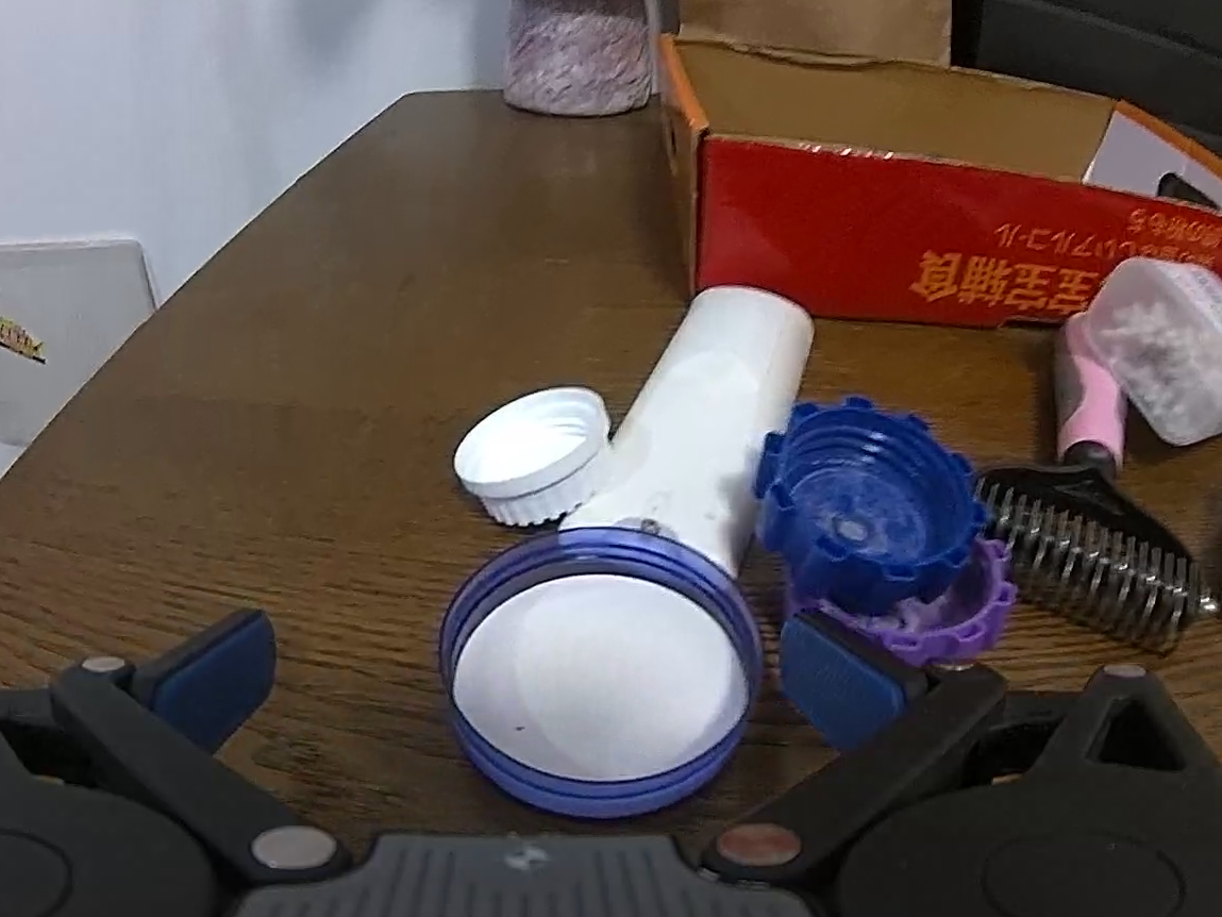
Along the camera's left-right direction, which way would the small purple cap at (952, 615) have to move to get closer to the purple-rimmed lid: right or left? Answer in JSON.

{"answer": "left"}

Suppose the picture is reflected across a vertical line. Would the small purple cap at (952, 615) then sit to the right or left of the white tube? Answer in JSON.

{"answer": "left"}

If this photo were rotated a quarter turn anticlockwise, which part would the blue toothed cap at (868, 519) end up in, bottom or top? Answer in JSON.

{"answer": "top"}

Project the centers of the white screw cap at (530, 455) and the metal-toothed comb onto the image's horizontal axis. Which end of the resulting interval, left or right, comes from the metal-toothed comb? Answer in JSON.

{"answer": "right"}

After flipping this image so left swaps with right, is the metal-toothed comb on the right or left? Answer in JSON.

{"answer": "left"}

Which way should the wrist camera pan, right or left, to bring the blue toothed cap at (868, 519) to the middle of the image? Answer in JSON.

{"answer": "right"}

